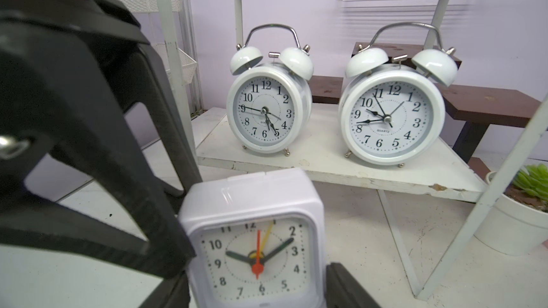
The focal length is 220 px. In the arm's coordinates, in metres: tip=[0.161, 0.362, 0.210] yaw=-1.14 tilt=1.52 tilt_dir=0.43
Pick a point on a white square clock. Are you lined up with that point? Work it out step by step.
White square clock: pixel (243, 215)
Going straight down, the gripper lands at: (256, 276)
Gap right in the picture ≈ -0.003 m
Gap up in the picture ≈ 0.000 m
Picture right, in the arm's axes = (cos(yaw), sin(yaw)) = (cos(-1.14), sin(-1.14)) = (0.418, -0.909)
Picture up, in the arm's axes = (-sin(yaw), cos(yaw)) = (0.909, 0.418)
Move = gap right × picture right + gap up × picture up = -0.003 × (0.418, -0.909) + 0.000 × (0.909, 0.418) = (-0.001, 0.003) m
New position = tip + move = (0.161, 0.362) + (-0.001, 0.003) = (0.160, 0.365) m
Length of the move = √((-0.001)² + 0.003²) = 0.003 m
Lined up (within 0.02 m)? 0.003 < 0.02, so yes
